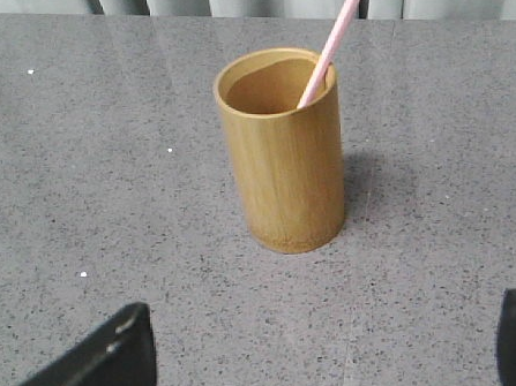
Keeping the gripper fixed, to line up with it the bamboo holder at (285, 151) would have to be pushed in this view to the right.
As seen in the photo, from the gripper the pink chopstick at (349, 7) is off to the right.
Considering only the image's vertical axis, the way the pink chopstick at (349, 7) lies from the bamboo holder at (285, 151) is up.
